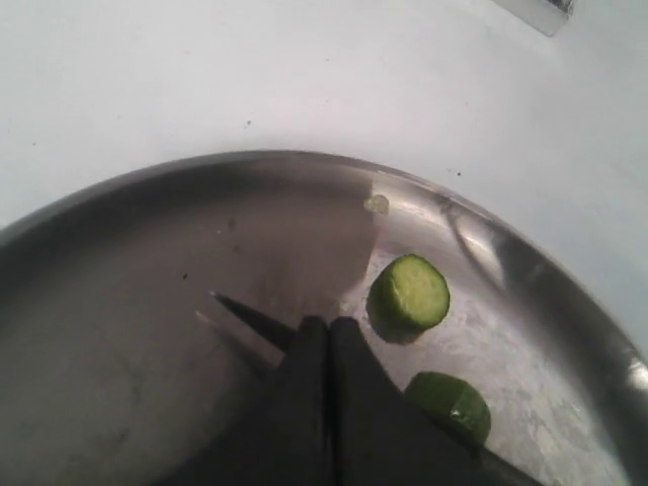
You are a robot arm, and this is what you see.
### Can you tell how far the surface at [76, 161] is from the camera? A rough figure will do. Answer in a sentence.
Its depth is about 0.14 m.

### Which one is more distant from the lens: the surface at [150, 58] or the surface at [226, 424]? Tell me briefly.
the surface at [150, 58]

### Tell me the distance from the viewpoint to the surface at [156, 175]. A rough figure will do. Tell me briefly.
0.14 m, roughly.

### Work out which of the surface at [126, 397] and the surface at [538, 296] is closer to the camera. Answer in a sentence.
The surface at [126, 397] is closer to the camera.

